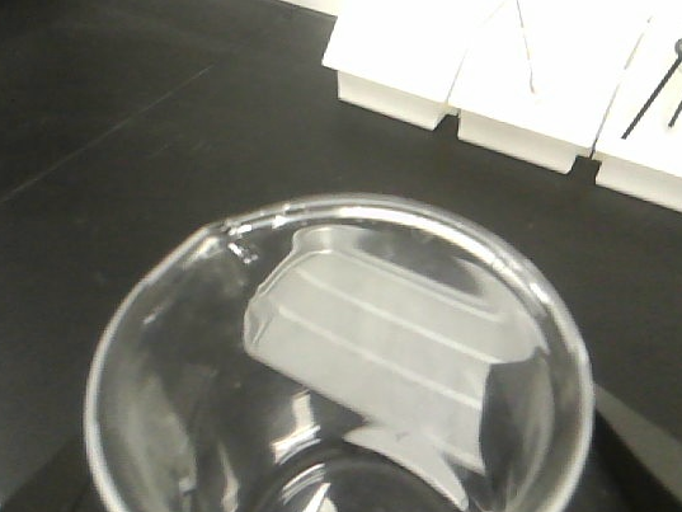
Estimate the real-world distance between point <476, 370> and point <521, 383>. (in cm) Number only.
1.1
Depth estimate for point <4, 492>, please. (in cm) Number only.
41.1
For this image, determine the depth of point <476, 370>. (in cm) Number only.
11.3
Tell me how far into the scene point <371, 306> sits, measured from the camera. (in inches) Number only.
4.9
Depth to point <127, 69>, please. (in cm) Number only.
79.8
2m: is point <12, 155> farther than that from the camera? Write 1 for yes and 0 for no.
0
